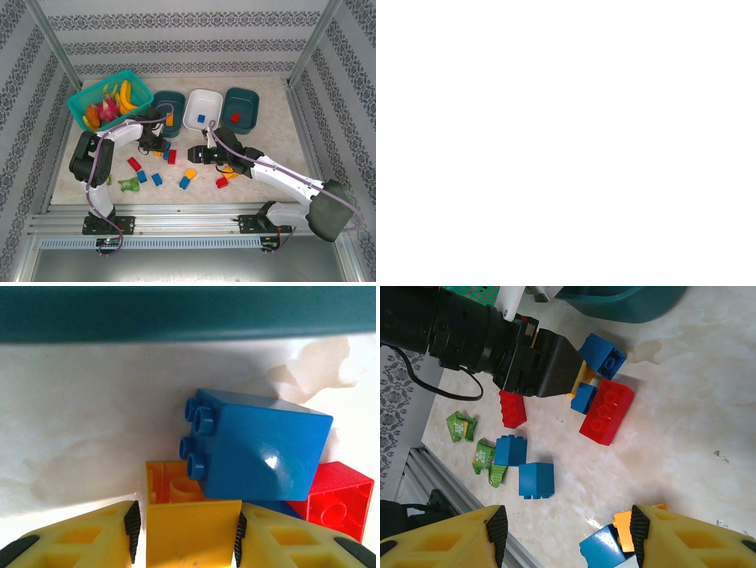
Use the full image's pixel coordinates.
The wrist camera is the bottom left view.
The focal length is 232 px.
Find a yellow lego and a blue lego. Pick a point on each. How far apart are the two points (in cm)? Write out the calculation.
Yellow lego: at (191, 523), depth ≈ 7.5 cm
Blue lego: at (258, 445), depth ≈ 7.2 cm
Gap in the image plane ≈ 3.3 cm
Depth gap = 7.5 − 7.2 = 0.3 cm
Straight-line distance = √(gap in the image plane² + depth gap²) = √(3.3² + 0.3²) = 3.3 cm
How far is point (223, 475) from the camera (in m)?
0.073
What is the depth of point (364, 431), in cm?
11.8
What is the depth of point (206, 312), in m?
0.085
